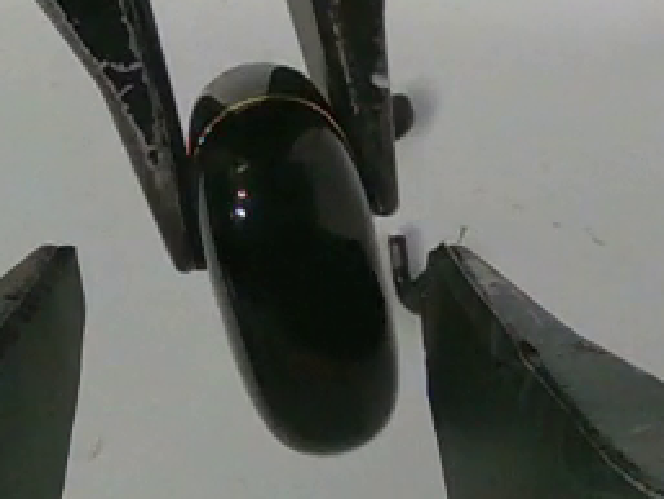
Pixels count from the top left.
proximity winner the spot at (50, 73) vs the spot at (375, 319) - the spot at (375, 319)
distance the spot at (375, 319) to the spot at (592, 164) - 11 inches
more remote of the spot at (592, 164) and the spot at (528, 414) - the spot at (592, 164)
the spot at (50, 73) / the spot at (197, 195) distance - 10 inches
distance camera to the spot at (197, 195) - 6 inches
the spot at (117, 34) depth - 5 inches
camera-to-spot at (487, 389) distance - 4 inches
